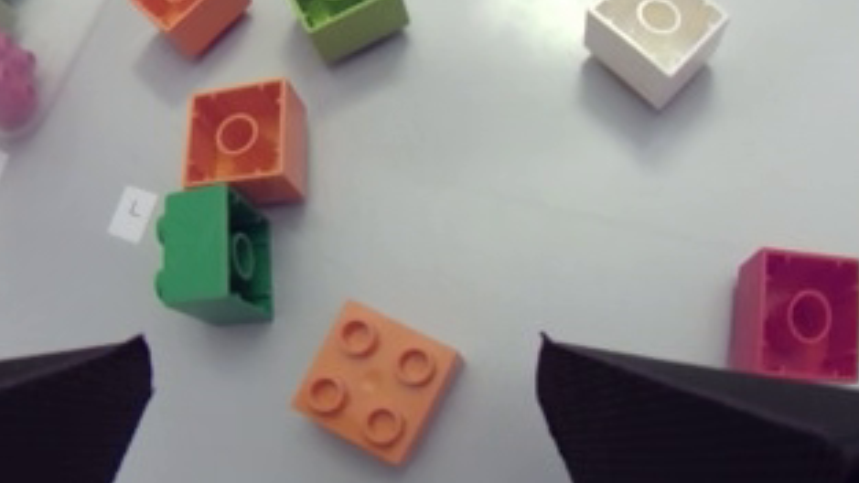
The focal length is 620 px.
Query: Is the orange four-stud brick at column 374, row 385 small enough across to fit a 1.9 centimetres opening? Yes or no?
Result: No.
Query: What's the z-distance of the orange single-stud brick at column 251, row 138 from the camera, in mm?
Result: 187 millimetres.
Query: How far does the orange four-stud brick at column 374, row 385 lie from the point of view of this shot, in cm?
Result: 14.5 centimetres.
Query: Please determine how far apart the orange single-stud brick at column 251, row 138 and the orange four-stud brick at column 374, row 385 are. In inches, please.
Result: 3.3 inches.
